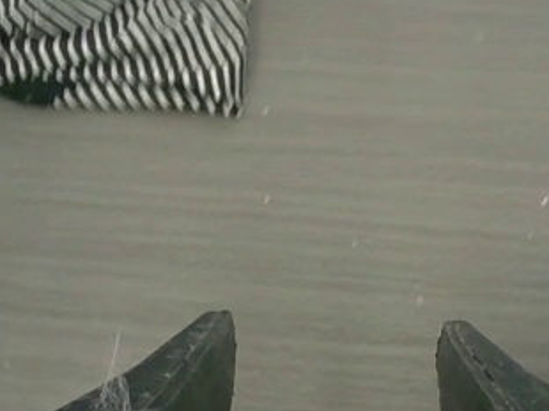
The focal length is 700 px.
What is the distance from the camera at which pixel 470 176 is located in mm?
462

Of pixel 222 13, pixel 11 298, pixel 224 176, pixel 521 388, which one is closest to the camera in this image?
pixel 521 388

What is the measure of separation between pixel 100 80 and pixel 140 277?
0.148 m

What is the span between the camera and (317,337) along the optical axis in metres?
0.413

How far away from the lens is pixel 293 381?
0.401m

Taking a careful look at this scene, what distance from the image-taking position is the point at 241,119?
49.7cm

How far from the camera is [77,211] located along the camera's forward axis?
46.8 cm

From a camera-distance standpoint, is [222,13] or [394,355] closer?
[394,355]

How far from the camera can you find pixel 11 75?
19.78 inches

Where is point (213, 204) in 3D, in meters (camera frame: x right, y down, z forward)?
(-0.039, 0.000, 0.464)

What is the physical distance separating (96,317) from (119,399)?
345 mm

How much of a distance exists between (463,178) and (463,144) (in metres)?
0.027

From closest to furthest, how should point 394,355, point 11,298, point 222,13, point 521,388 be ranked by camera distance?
point 521,388, point 394,355, point 11,298, point 222,13

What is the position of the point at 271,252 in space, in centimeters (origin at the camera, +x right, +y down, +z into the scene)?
(-0.1, 3.0, 44.3)

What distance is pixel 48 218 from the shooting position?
18.40 inches

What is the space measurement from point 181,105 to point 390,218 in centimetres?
16.5

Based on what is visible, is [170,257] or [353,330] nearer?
[353,330]

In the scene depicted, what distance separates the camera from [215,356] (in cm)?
12.9

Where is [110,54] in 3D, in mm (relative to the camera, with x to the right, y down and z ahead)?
(-112, -104, 497)

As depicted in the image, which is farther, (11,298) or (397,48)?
(397,48)

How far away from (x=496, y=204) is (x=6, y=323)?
318mm

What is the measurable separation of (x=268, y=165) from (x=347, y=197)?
2.33 inches

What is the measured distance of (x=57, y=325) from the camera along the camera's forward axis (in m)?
0.430
